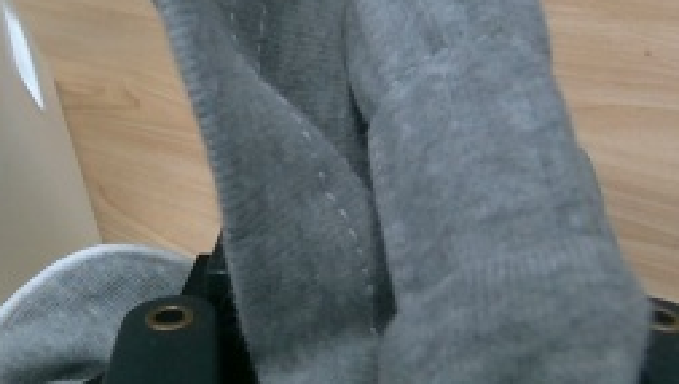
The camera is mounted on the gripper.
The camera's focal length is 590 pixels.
Input: What's the distance from my viewpoint to point (245, 224), in millimetres?
Output: Around 73 mm
Input: What's the distance from my viewpoint to point (275, 275), in millimetres?
Output: Around 75 mm
Input: What's the distance from my viewpoint to point (175, 221), in millimetres?
Output: Around 241 mm
Input: What's the distance from my viewpoint to point (318, 245), in millimetres?
Output: Around 77 mm
Input: What's the distance from my viewpoint to point (76, 124), in millimetres?
Output: Around 284 mm
